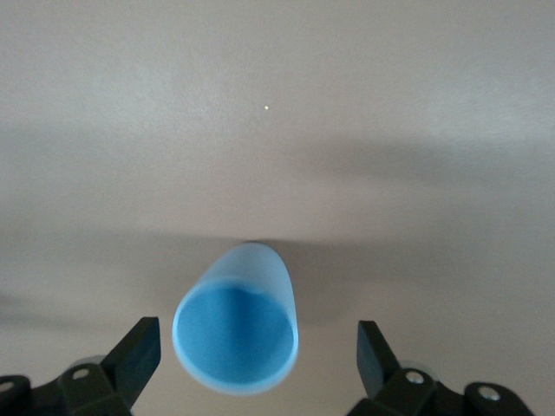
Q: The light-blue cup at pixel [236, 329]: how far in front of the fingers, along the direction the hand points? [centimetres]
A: 9.8 cm
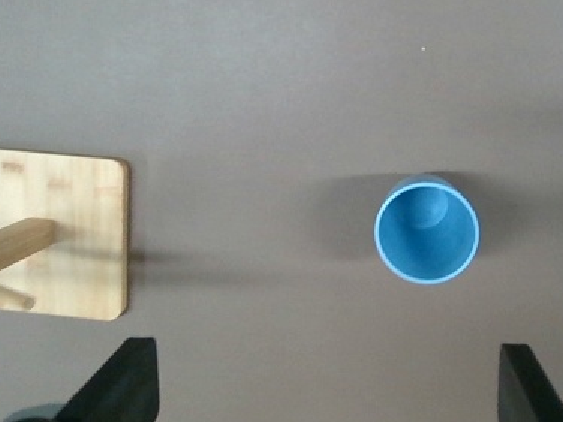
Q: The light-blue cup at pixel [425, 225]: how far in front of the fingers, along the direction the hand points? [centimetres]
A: 37.9 cm
